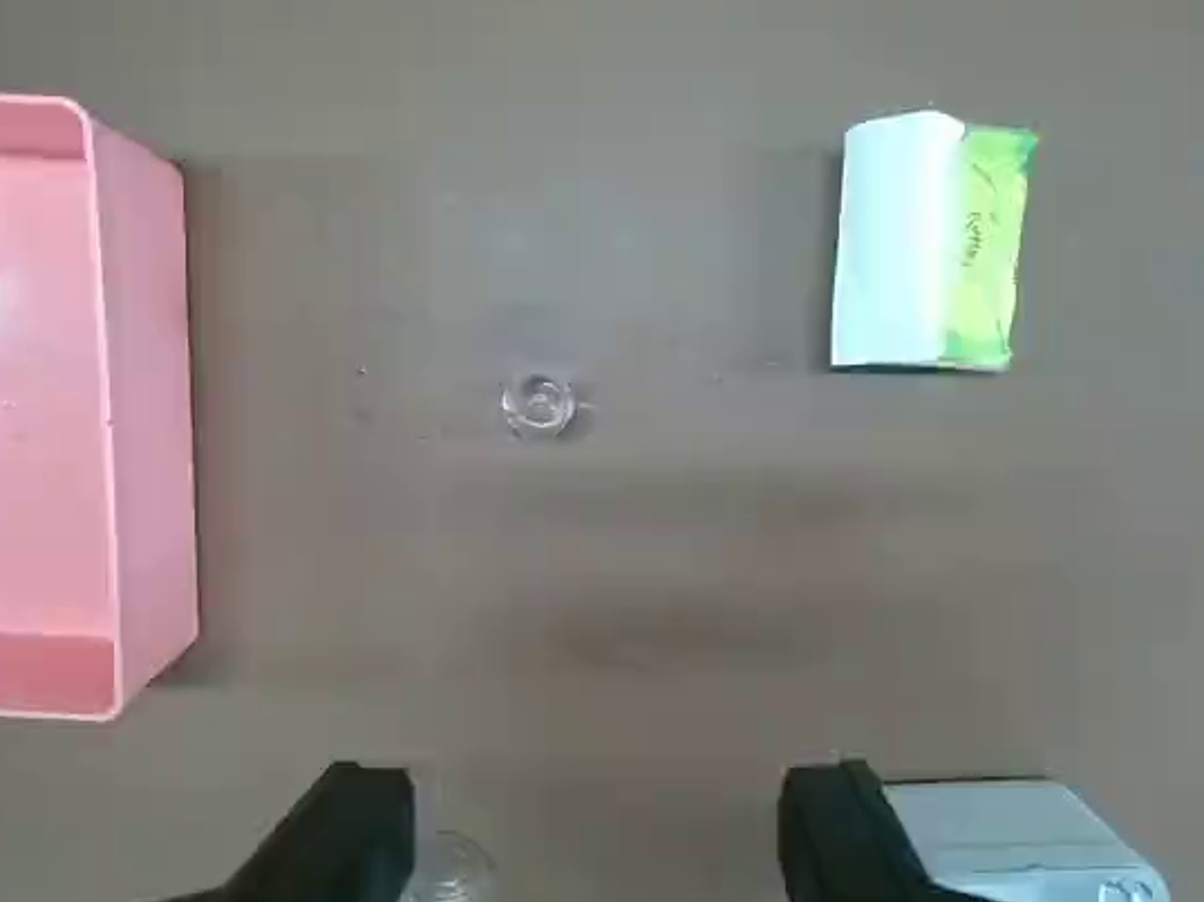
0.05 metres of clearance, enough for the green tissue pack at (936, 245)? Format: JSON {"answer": false}
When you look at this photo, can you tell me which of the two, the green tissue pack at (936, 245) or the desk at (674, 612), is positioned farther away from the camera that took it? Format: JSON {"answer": "desk"}
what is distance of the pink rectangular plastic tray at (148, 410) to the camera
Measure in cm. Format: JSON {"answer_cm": 48.2}
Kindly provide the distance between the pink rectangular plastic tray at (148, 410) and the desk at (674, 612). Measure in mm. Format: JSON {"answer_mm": 332}
